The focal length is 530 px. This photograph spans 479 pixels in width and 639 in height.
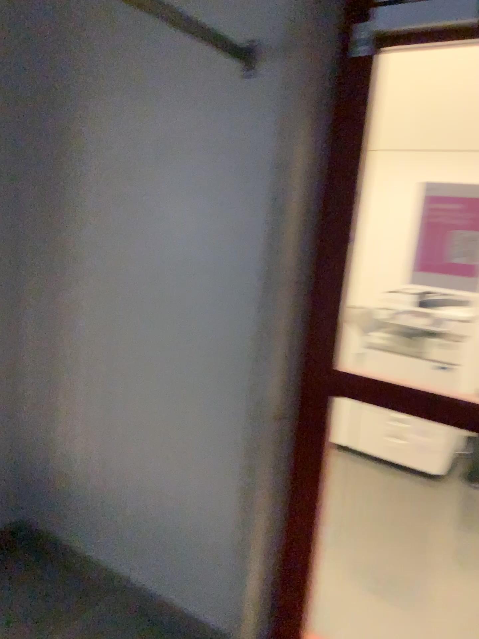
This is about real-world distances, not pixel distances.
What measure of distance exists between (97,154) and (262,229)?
765mm

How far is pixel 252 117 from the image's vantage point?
1.61 m

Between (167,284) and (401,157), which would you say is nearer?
(167,284)

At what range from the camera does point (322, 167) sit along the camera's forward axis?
5.35 feet

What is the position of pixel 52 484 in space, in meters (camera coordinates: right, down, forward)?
(-0.81, 0.74, 2.29)

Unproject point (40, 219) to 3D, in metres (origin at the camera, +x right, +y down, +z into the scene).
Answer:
(-0.81, -0.38, 2.16)

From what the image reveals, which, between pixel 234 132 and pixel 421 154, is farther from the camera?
pixel 421 154

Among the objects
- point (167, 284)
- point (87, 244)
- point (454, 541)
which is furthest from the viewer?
point (454, 541)

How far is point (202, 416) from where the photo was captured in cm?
183

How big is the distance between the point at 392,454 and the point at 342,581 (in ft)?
4.21

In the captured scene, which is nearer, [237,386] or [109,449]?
[237,386]

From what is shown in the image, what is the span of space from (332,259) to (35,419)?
1497 mm

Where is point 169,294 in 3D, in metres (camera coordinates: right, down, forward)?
(-0.24, -0.06, 1.85)

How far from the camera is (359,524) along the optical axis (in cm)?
283

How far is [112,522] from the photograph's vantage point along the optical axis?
83.3 inches

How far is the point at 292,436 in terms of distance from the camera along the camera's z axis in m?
1.76

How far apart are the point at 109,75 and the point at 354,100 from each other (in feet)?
2.91

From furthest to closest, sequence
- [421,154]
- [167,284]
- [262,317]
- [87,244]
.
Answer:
[421,154]
[87,244]
[167,284]
[262,317]

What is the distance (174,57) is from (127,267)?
2.39 feet

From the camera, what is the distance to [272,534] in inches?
72.8

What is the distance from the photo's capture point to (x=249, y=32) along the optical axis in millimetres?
1582

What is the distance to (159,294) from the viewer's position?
73.7 inches

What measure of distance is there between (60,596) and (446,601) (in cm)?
163
